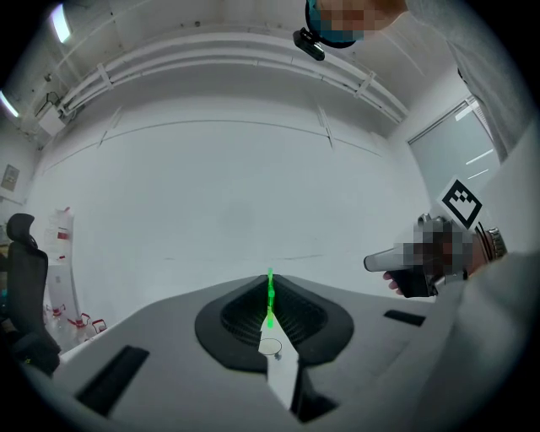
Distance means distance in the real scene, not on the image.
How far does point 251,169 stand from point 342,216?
2.414 ft

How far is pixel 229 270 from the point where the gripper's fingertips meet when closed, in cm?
64.7

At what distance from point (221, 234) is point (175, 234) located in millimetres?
282

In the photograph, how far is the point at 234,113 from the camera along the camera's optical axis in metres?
0.917

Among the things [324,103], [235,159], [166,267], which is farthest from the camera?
[324,103]

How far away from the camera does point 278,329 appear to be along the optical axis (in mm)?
456

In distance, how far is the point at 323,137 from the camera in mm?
1028

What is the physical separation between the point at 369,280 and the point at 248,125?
160.5 centimetres

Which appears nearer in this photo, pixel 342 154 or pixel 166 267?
pixel 166 267

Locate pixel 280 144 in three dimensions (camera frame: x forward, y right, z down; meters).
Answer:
(0.912, 0.088, -0.546)

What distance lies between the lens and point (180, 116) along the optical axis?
82.3 centimetres

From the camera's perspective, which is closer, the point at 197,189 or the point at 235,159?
the point at 197,189

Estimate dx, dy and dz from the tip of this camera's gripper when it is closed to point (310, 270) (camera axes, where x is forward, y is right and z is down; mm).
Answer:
(632, 248, 296)

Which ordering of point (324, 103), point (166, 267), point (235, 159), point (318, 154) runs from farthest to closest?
1. point (324, 103)
2. point (318, 154)
3. point (235, 159)
4. point (166, 267)

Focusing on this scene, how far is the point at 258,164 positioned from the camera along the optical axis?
0.838m

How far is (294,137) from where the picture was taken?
95.7 cm

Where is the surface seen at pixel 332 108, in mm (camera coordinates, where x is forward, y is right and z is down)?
(1233, 793, -1350)

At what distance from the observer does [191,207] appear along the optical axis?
0.693 m

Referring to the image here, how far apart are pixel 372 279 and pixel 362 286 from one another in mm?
130

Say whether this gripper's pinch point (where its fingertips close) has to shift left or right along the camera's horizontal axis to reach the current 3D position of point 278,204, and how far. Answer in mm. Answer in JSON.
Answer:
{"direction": "right", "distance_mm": 47}

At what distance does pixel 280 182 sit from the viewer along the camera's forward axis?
2.741 ft

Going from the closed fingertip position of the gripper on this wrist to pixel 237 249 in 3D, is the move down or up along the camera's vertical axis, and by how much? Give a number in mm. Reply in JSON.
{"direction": "down", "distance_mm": 141}

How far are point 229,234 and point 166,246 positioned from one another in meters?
0.392

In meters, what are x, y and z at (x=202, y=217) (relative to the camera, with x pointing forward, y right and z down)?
(0.695, -0.387, 0.013)

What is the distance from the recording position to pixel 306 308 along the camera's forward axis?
6.6 cm

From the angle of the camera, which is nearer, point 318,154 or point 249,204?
point 249,204

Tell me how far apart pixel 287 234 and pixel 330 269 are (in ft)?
1.263
